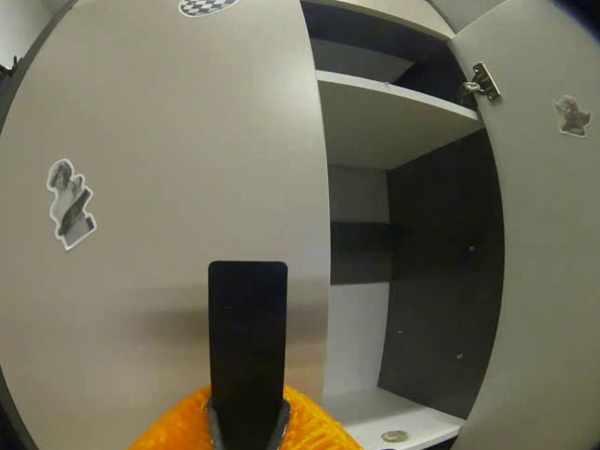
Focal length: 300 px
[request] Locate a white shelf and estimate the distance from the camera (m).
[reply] (392, 102), 0.261 m
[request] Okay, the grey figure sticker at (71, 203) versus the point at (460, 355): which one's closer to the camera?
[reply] the grey figure sticker at (71, 203)
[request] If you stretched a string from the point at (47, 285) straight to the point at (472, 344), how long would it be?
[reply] 0.413 m
